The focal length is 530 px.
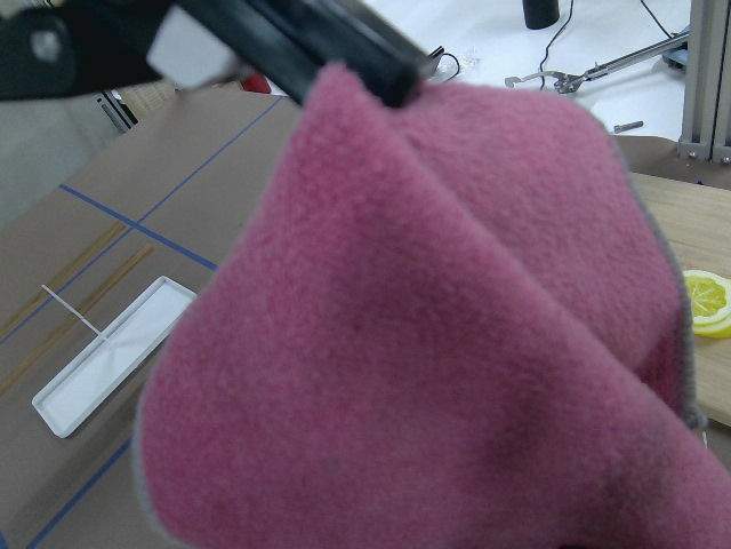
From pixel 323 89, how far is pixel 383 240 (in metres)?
0.024

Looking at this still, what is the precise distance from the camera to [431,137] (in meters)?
0.085

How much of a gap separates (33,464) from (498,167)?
0.742m

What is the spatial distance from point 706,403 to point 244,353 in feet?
1.426

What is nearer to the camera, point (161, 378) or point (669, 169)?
point (161, 378)

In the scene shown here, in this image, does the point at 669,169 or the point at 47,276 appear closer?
the point at 669,169

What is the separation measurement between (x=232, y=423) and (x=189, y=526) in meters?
0.027

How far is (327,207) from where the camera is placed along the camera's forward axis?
3.16 inches

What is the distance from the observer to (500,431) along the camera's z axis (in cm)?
9.5

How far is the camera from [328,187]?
8.0 centimetres

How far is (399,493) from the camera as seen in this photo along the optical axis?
102 mm

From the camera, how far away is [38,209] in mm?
1158

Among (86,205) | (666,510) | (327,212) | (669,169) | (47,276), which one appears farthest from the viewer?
(86,205)

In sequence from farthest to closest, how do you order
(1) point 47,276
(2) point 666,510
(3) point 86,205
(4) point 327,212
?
1. (3) point 86,205
2. (1) point 47,276
3. (2) point 666,510
4. (4) point 327,212

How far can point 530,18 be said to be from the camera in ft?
3.727

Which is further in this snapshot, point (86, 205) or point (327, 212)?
point (86, 205)

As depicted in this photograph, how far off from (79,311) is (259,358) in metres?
0.658

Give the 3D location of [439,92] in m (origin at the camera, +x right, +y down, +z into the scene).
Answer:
(0.013, -0.031, 0.092)

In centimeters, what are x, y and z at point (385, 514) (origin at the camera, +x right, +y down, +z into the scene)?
(0.4, 4.8, 10.5)

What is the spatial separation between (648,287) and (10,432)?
818 mm

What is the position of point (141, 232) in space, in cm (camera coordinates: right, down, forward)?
(-39.7, -7.0, 92.9)

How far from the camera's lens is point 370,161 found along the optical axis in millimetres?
78

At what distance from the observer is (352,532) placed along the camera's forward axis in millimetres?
107
